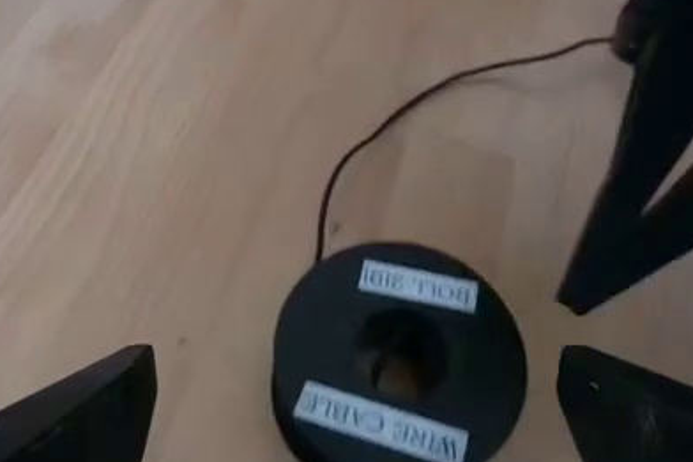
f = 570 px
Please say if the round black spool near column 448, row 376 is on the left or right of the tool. right
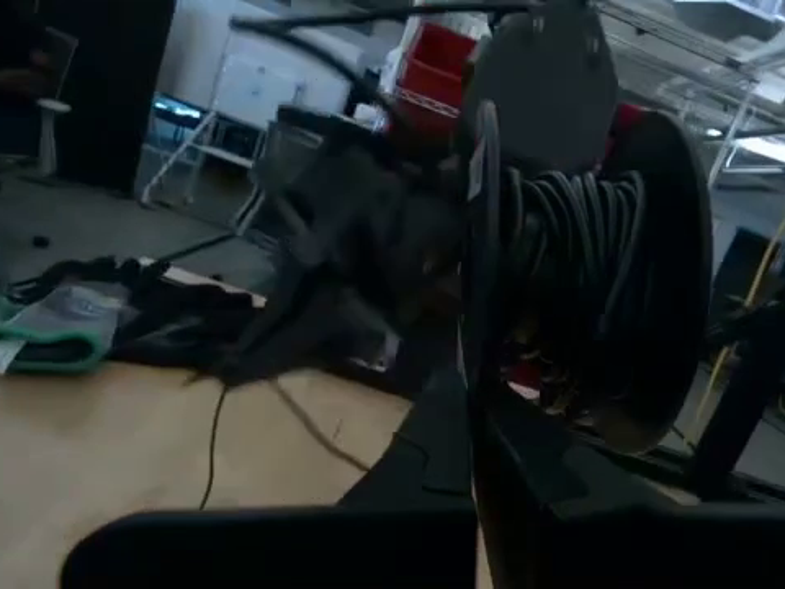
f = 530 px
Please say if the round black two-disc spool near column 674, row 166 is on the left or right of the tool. right
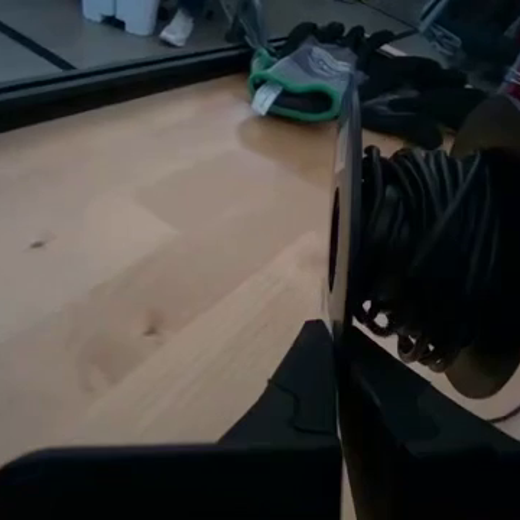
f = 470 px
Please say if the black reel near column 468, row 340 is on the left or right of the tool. right
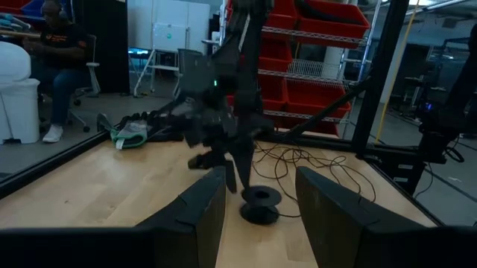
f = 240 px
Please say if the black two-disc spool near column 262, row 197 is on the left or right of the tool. right
